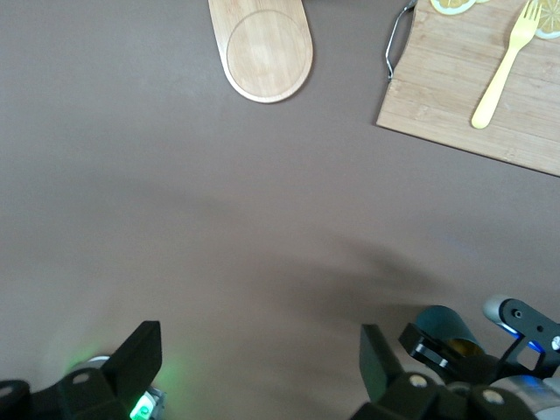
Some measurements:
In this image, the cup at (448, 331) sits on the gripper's right.
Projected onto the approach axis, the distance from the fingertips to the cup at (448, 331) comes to 0.30 meters.
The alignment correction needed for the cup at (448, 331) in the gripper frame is 0.24 meters to the right and 0.13 meters down.
